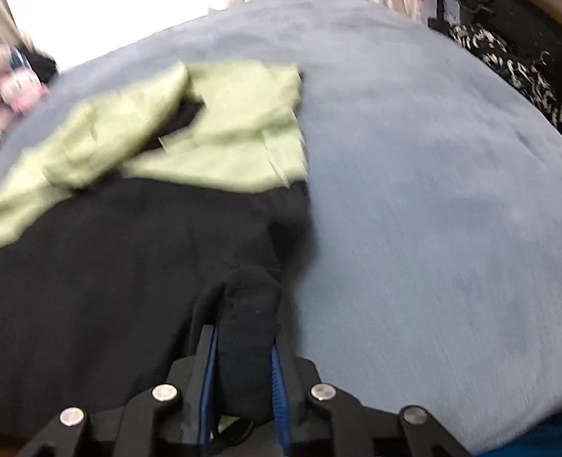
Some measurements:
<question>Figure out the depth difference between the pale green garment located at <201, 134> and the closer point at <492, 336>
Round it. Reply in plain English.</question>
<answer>Taking the point at <492, 336> as the reference, the pale green garment located at <201, 134> is farther away by 0.21 m.</answer>
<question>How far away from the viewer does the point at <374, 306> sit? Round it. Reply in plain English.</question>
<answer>The point at <374, 306> has a depth from the camera of 0.19 m.</answer>
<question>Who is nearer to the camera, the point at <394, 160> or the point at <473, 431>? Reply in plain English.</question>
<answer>Of the point at <394, 160> and the point at <473, 431>, the one in front from the camera's view is the point at <473, 431>.</answer>
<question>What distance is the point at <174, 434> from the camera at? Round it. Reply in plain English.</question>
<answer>Looking through the camera, the point at <174, 434> is about 0.06 m away.</answer>
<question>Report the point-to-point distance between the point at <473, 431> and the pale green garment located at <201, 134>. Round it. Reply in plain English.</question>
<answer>The distance from the point at <473, 431> to the pale green garment located at <201, 134> is 0.40 m.</answer>
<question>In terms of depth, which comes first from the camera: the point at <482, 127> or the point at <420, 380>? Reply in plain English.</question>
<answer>Comparing the point at <482, 127> and the point at <420, 380>, the smaller distance from the camera belongs to the point at <420, 380>.</answer>
